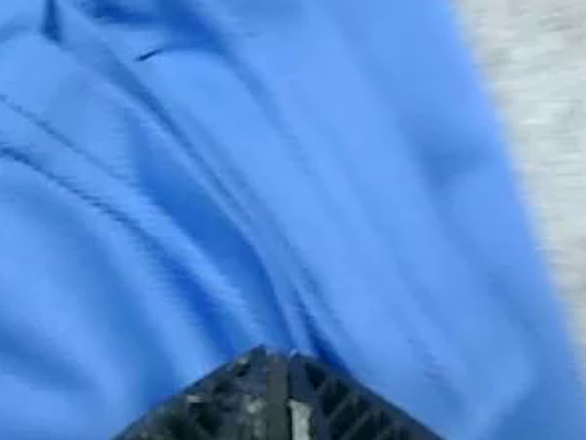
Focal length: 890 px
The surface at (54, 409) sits 15.3 cm from the camera.
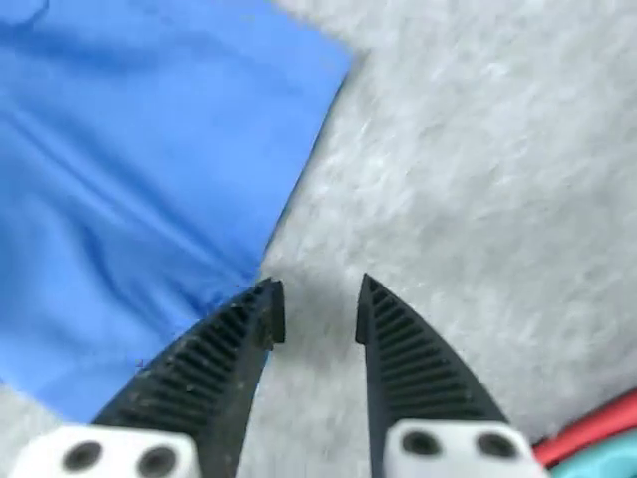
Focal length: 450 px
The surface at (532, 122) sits 16.6 cm from the camera.
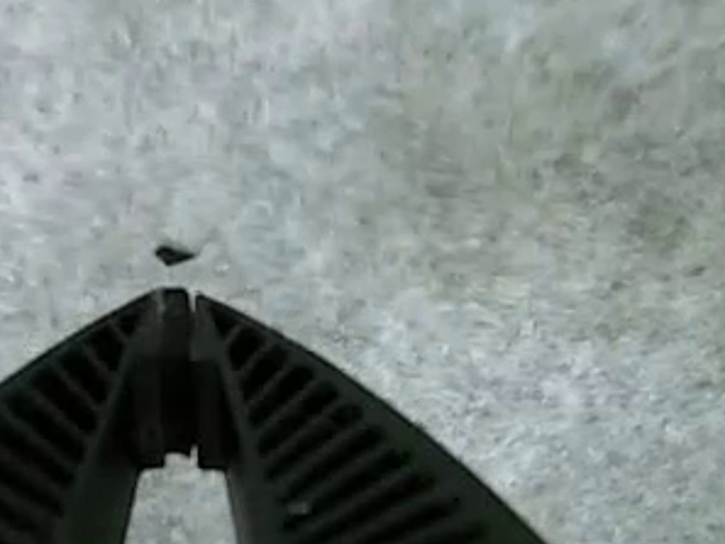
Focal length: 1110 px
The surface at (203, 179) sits 18.9 cm from the camera.
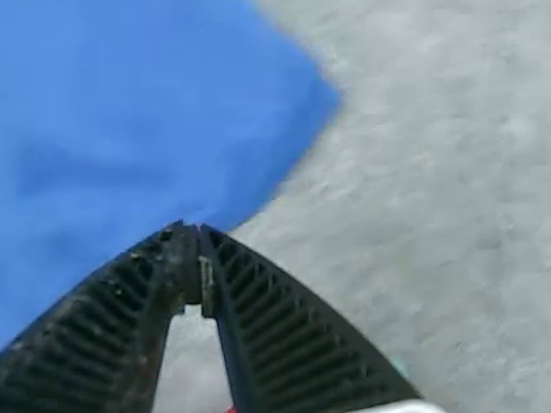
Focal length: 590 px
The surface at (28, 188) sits 22.2 cm from the camera.
